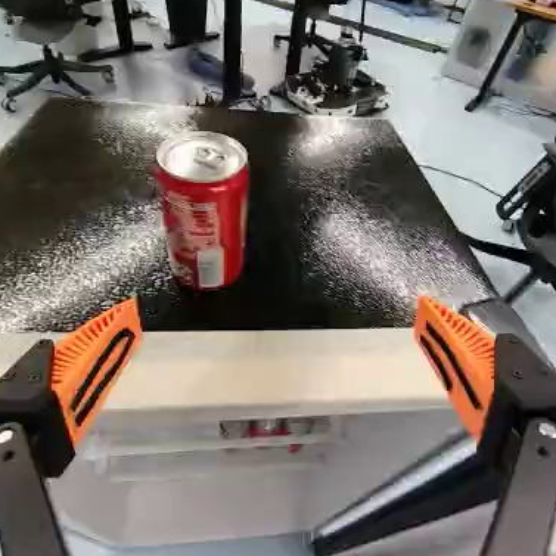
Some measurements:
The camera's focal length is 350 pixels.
Based on the photo, the length of the red drink can seen at 204,208 is estimated at 11 cm.
The real-world width of the red drink can seen at 204,208 is close to 6 cm.
The depth of the red drink can seen at 204,208 is 21 cm.
